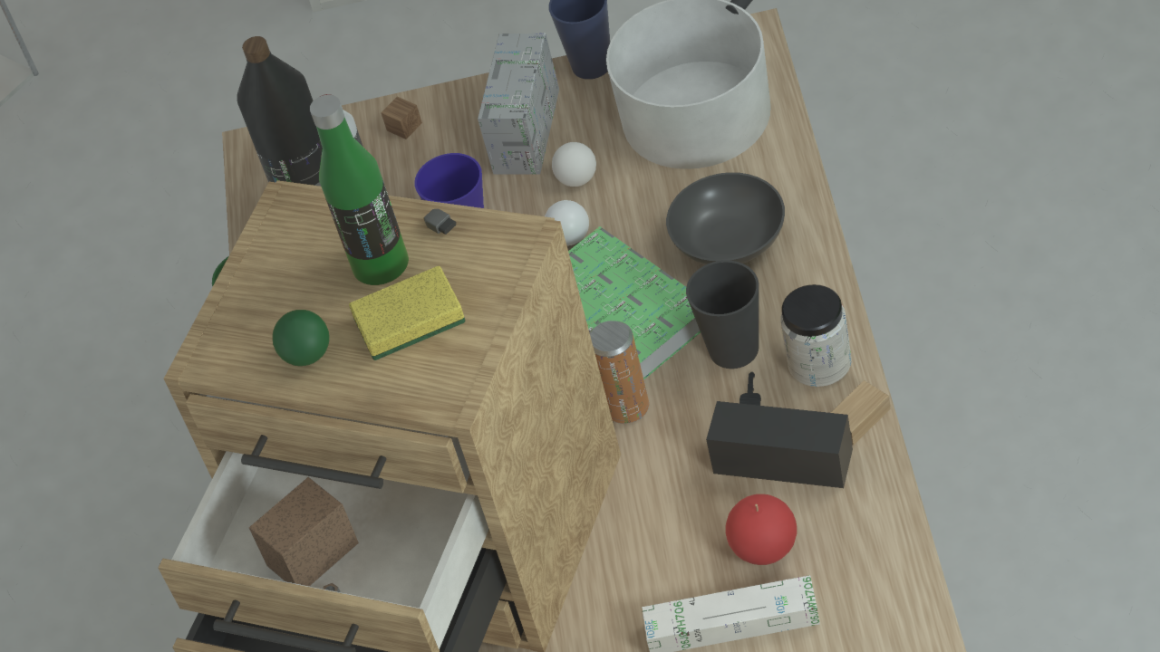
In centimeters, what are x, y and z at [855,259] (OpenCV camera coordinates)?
(44.4, -10.7, 385.0)

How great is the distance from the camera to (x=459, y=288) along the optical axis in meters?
2.43

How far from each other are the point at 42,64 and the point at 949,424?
1912 millimetres

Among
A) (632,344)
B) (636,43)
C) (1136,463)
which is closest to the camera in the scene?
(632,344)

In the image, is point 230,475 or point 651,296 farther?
point 651,296

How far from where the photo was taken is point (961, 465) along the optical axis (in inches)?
140.06

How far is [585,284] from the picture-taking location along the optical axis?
9.536ft

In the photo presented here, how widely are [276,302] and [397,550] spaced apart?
0.28m

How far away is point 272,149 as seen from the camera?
2.94m

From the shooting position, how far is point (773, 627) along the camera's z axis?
2.57m

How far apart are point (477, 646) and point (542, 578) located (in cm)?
12.4

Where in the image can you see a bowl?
(726, 218)

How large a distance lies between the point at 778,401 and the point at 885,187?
122.8 cm

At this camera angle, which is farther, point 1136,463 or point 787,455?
point 1136,463

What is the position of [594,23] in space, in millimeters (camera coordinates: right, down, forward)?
(18, -392, 3100)

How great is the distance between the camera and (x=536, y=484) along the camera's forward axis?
8.240ft

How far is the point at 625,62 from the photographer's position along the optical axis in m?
3.10

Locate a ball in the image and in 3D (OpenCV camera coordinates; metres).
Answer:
[574,164], at (-0.007, -0.204, 3.018)

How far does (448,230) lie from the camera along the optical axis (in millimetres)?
2479
